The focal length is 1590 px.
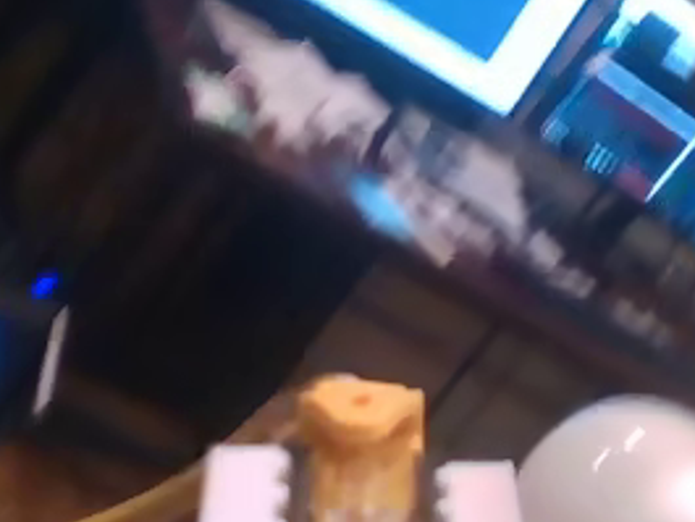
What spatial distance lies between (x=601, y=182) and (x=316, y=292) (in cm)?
55.5

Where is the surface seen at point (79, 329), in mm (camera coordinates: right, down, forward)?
(-424, 107, 2567)

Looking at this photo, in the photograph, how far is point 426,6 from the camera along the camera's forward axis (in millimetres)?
1931

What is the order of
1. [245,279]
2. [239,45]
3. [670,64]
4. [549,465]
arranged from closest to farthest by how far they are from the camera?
[549,465], [239,45], [670,64], [245,279]

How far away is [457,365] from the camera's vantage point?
278.4 centimetres

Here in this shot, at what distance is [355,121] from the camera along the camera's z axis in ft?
6.350

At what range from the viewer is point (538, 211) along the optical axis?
2.181 metres

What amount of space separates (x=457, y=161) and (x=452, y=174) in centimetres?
6.0

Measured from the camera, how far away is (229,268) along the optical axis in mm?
2551

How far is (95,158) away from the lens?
256.0 cm

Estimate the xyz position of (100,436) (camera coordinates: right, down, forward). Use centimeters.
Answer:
(-40.2, 28.5, 266.1)

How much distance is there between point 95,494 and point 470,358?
67.0 cm

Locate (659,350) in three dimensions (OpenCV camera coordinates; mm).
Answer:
(402, 115, 2067)

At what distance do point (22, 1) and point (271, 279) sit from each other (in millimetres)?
588

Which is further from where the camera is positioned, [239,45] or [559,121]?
[559,121]

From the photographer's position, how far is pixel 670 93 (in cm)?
220.6

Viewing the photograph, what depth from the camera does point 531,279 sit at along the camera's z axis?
6.298 ft

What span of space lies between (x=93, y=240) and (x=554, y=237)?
76.3cm

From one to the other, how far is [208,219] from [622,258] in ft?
2.122

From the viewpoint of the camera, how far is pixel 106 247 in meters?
2.505

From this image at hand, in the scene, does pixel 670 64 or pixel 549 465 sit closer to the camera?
pixel 549 465

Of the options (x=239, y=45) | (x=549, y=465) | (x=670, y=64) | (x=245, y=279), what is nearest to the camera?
(x=549, y=465)
